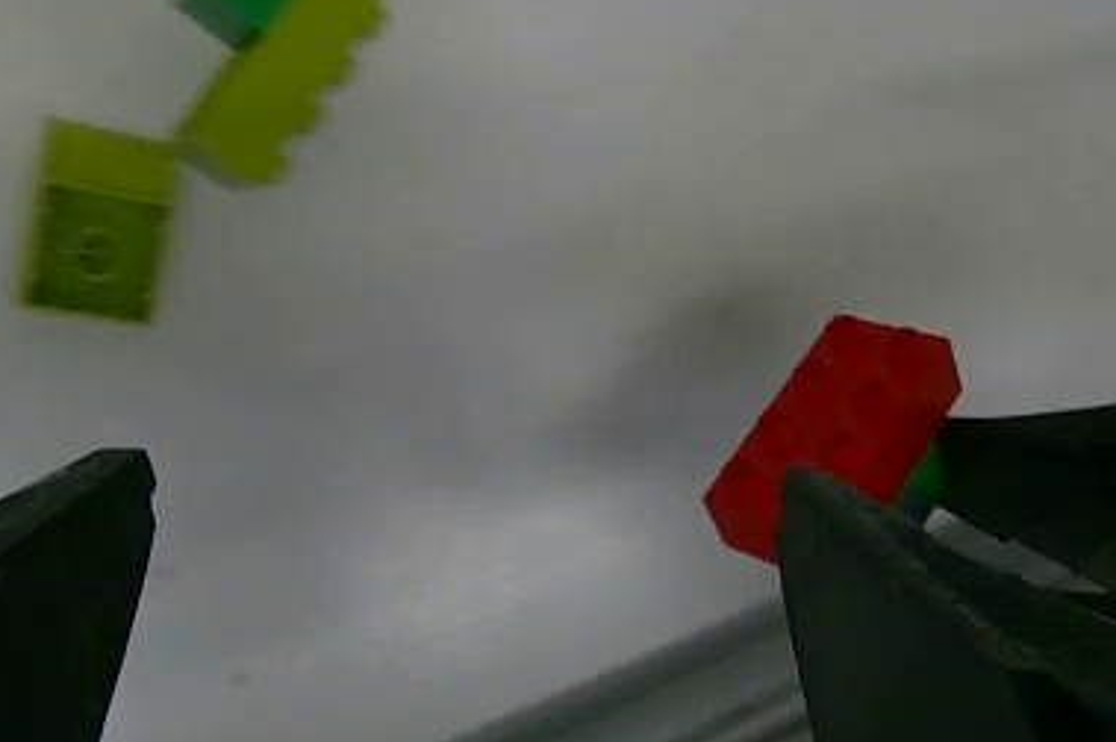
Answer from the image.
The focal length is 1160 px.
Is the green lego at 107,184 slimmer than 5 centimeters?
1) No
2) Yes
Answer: 2) Yes
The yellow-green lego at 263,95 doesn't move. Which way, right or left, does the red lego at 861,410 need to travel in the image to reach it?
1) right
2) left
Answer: 2) left
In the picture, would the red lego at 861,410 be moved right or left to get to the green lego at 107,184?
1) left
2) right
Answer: 1) left
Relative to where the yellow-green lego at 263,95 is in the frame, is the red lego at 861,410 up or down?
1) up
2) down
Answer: 2) down
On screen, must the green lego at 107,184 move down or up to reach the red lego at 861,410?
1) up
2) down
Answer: 2) down
